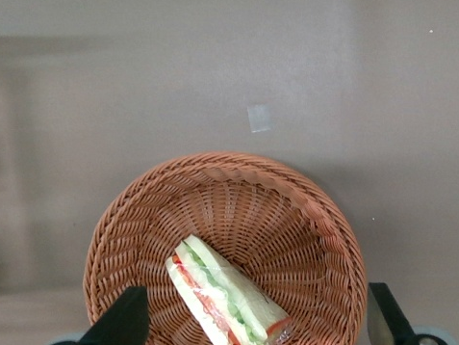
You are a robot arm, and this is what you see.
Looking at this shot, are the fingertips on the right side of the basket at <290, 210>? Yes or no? No.
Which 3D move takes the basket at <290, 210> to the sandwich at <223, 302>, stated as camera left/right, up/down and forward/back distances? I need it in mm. 65 mm to the left, then 76 mm down, then 75 mm back.
